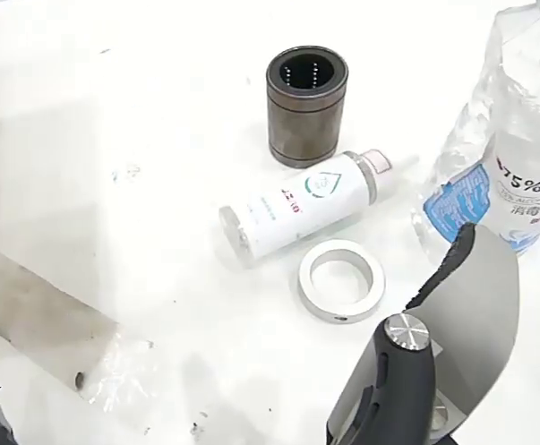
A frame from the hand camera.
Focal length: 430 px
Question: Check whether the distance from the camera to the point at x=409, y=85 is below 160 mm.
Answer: No.

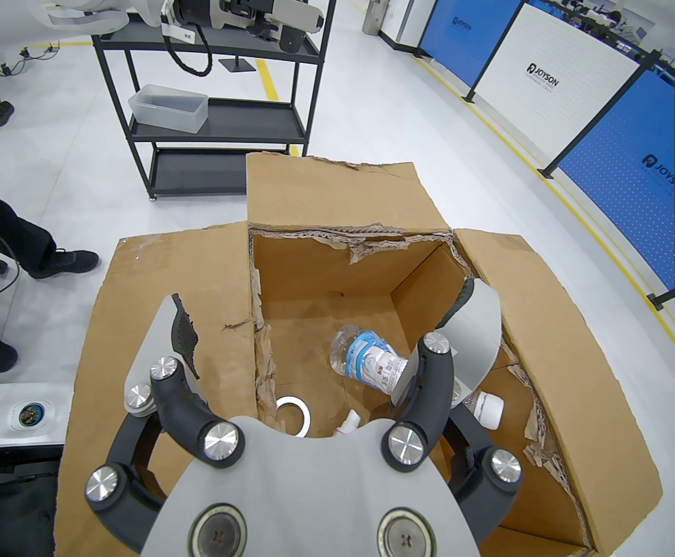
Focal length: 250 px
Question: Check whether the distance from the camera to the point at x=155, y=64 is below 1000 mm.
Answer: No.

